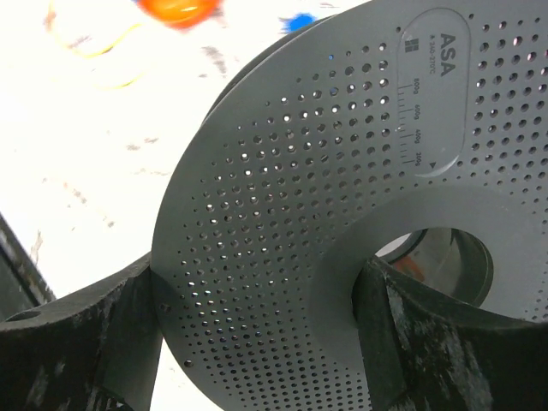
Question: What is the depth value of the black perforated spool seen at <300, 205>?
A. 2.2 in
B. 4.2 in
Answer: B

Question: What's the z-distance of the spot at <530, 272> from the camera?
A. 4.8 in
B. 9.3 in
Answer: A

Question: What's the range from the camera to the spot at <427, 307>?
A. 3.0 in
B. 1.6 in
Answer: A

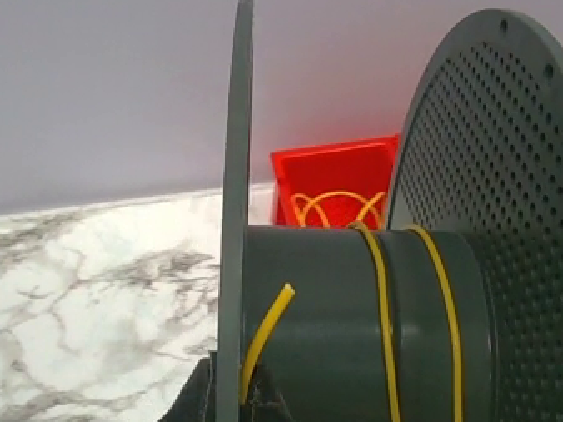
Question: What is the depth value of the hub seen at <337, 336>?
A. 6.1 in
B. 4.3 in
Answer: A

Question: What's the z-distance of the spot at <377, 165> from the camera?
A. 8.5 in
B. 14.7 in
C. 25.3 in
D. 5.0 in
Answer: C

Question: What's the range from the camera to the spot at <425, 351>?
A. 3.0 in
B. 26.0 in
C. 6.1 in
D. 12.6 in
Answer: C

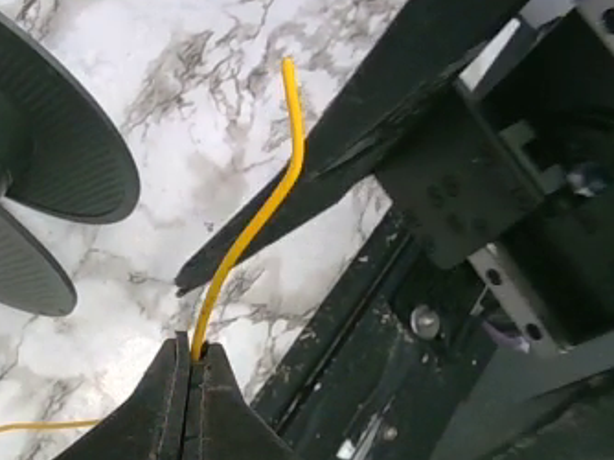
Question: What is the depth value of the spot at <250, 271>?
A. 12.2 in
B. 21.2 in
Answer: B

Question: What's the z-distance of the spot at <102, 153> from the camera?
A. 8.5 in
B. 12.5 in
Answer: B

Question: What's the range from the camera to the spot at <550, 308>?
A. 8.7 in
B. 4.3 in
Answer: A

